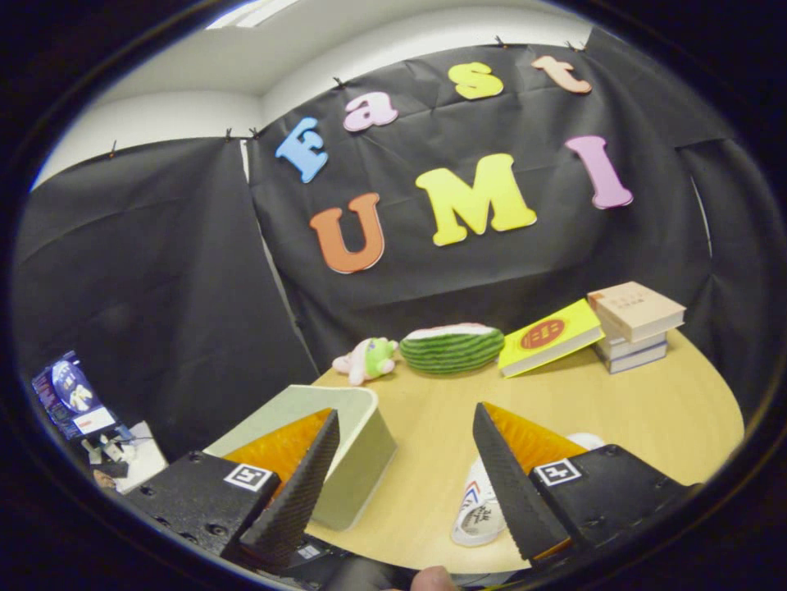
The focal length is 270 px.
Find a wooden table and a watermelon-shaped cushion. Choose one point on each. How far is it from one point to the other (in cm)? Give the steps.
Wooden table: pixel (605, 410), depth ≈ 35.0 cm
Watermelon-shaped cushion: pixel (452, 347), depth ≈ 66.0 cm
Difference in the image plane ≈ 29.3 cm
Depth difference = 66.0 − 35.0 = 31.0 cm
Total distance = √(difference in the image plane² + depth difference²) = √(29.3² + 31.0²) = 42.7 cm
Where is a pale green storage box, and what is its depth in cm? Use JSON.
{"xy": [352, 443], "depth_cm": 33.4}
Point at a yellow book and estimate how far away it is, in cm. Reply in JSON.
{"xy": [550, 335], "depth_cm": 59.3}
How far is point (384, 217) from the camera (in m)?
0.93
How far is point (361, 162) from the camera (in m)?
0.90
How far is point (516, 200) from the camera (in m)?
0.76
